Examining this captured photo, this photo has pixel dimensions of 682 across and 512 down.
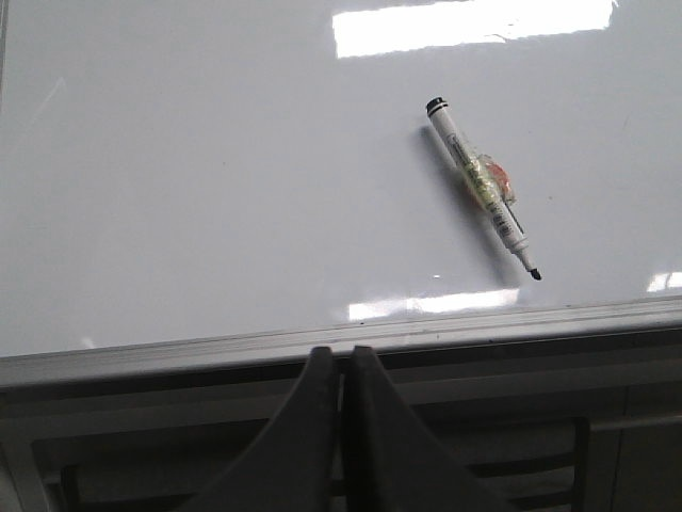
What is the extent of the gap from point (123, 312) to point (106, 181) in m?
0.09

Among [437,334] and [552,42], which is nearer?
[437,334]

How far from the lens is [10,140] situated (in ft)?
1.18

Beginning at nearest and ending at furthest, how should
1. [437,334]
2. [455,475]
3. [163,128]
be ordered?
[455,475], [437,334], [163,128]

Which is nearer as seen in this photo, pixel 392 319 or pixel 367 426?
pixel 367 426

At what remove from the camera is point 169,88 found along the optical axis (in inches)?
14.67

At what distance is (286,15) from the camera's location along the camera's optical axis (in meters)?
0.39

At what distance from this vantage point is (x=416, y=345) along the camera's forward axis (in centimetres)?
33.7

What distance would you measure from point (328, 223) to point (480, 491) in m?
0.29

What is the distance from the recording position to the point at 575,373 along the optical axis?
14.63 inches

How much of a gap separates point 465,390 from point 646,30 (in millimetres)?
296

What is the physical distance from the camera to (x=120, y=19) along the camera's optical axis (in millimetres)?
382

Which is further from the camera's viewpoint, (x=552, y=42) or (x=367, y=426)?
(x=552, y=42)

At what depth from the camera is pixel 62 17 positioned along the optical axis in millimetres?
380

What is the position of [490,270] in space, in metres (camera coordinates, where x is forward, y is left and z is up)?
(0.353, -0.100, -0.024)

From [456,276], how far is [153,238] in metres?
0.20

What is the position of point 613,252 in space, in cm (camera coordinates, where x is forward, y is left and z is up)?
(35.7, -18.3, -1.2)

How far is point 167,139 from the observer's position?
36.4cm

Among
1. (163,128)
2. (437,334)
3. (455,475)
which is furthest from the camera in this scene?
(163,128)

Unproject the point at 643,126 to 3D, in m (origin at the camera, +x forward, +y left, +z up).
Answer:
(0.378, -0.214, 0.077)

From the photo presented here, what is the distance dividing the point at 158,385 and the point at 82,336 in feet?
0.18

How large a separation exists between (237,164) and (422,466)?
313 millimetres

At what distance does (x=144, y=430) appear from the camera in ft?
1.20
